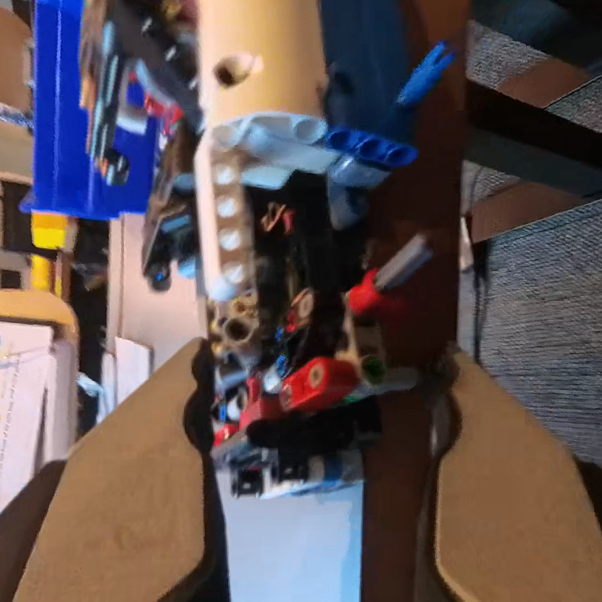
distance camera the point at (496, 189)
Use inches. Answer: about 40.6 inches
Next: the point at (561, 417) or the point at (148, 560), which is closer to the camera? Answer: the point at (148, 560)
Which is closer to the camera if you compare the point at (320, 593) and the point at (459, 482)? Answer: the point at (459, 482)
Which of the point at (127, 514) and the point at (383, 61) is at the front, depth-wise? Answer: the point at (127, 514)
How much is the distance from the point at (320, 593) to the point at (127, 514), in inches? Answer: about 3.8 inches
